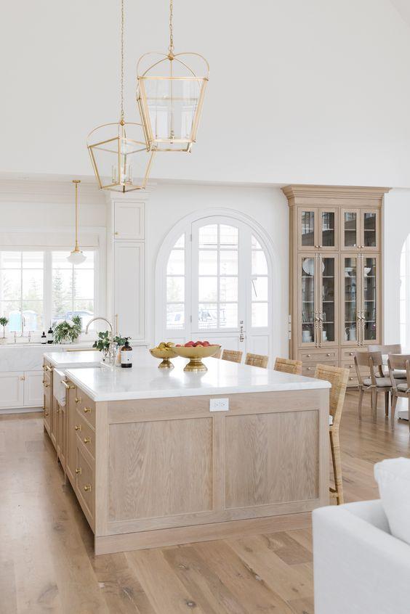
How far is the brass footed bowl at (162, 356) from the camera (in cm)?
469.5
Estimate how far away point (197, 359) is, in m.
4.270
